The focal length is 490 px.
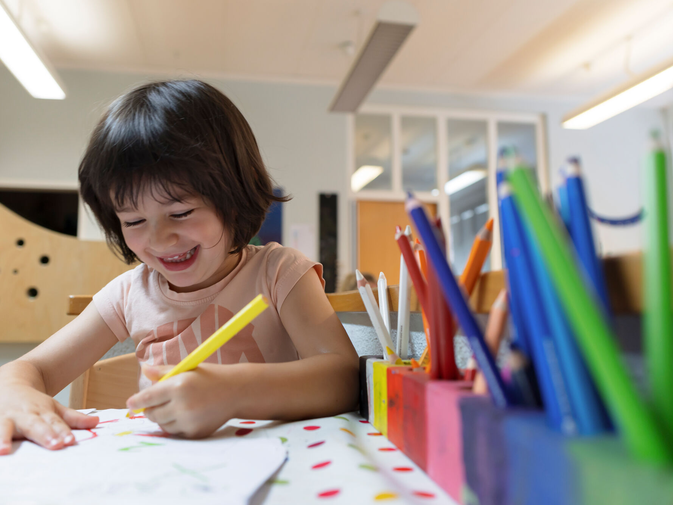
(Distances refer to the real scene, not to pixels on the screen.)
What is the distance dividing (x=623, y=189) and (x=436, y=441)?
4695 millimetres

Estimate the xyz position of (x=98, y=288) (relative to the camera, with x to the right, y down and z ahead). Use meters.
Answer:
(-0.98, 0.15, 2.00)

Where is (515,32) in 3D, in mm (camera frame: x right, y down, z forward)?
(1171, -1439, 3272)

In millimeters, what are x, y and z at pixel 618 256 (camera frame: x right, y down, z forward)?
(129, 2, 231)

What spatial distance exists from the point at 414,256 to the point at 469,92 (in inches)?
165

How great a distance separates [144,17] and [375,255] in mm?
2277

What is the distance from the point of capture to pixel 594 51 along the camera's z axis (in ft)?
11.7

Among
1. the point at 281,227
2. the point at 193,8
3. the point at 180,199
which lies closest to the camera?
the point at 180,199

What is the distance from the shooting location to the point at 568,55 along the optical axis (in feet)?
11.9

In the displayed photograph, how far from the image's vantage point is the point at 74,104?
355 cm

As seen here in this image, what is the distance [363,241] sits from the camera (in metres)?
3.89

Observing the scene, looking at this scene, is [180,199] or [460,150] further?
[460,150]

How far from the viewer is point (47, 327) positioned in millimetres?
1977

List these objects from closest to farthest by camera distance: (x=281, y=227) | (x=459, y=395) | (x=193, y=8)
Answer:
(x=459, y=395), (x=193, y=8), (x=281, y=227)

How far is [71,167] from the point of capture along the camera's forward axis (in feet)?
11.5

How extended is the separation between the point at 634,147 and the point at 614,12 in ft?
5.07

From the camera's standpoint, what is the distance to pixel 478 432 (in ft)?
0.81

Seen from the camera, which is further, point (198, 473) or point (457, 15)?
point (457, 15)

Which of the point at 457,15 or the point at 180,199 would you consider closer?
the point at 180,199

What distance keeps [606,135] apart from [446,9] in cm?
222

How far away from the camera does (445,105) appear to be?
416 cm

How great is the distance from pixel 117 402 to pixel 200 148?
19.9 inches

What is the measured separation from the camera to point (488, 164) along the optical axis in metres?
4.14
